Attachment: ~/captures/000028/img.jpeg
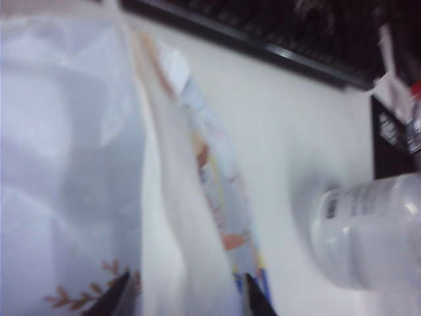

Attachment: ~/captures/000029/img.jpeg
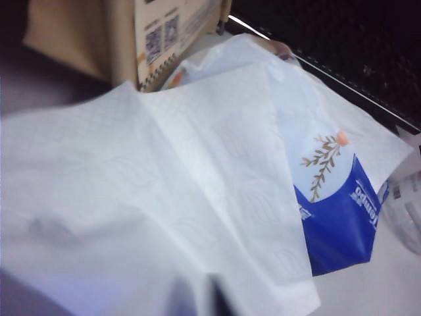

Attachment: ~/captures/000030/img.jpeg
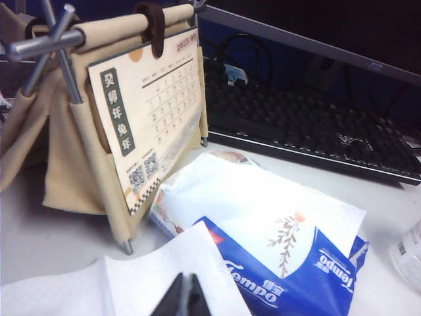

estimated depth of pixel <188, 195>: 23.6 cm.
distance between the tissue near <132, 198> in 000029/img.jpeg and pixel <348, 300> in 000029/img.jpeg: 18.4 cm.
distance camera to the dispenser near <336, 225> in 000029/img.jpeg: 17.5 cm.
